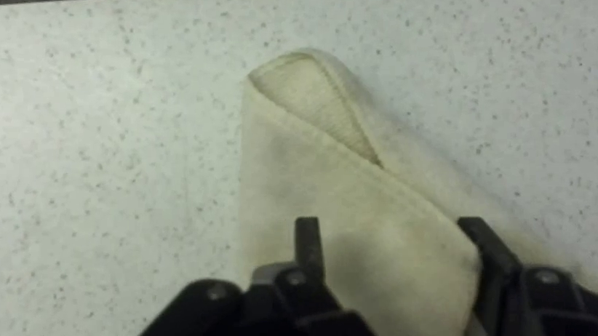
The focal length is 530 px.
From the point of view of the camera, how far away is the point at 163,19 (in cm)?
21.1

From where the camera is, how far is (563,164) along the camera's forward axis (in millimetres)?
207

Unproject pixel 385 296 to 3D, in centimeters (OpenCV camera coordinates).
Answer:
(2.7, 4.1, 17.0)

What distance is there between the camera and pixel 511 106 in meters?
0.209

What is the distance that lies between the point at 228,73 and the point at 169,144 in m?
0.036

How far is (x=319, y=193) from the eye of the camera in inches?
7.08

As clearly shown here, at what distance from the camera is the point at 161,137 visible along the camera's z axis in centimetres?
20.6

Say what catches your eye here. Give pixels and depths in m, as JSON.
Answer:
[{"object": "cloth", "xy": [322, 187], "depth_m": 0.179}]

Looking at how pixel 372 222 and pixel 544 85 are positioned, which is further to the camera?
pixel 544 85

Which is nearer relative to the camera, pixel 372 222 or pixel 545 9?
pixel 372 222

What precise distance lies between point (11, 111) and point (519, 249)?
0.629 ft

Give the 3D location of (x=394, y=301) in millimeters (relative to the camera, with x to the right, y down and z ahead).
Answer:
(30, 42, 169)

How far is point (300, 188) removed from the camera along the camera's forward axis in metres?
0.182

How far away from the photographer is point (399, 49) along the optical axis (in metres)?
0.211

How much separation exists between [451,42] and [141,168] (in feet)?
0.427

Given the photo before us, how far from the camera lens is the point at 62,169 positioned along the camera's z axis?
0.205 metres

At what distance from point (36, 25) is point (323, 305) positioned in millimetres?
171
